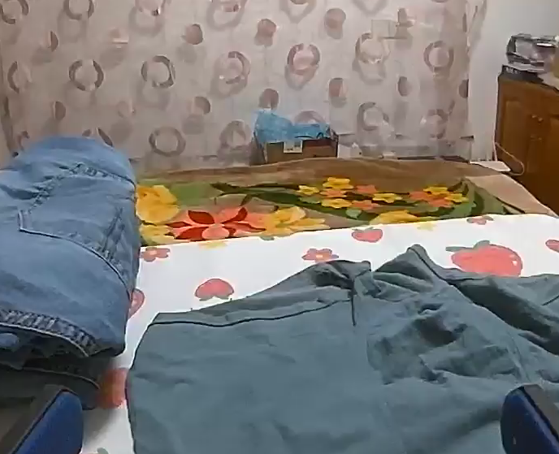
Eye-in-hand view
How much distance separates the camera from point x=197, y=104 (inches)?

83.7 in

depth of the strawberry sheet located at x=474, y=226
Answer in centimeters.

54.3 cm

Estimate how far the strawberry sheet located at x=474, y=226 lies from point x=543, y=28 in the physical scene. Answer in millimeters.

2092 mm

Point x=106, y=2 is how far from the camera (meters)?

1.904 m

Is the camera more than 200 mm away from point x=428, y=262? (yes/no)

Yes

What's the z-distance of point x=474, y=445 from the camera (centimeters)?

25.6 cm

